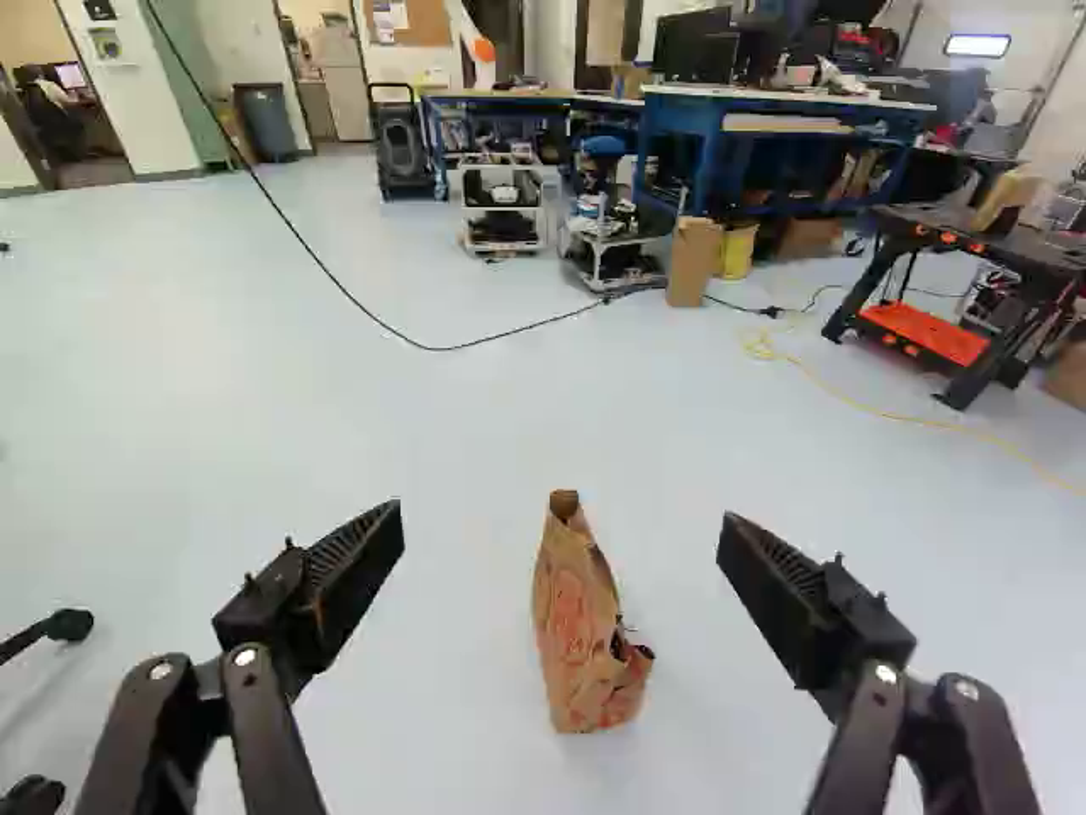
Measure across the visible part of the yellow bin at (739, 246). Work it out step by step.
Physical span ≈ 31.2 cm
Opposite edges: (736, 278), (741, 228)
Apparent span = √((741 − 736)² + (278 − 228)²) = 50 px
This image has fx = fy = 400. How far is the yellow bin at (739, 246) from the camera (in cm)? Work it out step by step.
Distance from the camera = focal length × physical span ÷ apparent span = 400 × 31.2 ÷ 50 = 249.6 cm
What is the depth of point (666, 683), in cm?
88.5
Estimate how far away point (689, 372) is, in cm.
183.6
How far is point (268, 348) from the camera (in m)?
1.896
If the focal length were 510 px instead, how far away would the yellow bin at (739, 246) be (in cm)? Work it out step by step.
Distance from the camera = focal length × physical span ÷ apparent span = 510 × 31.2 ÷ 50 = 318.2 cm
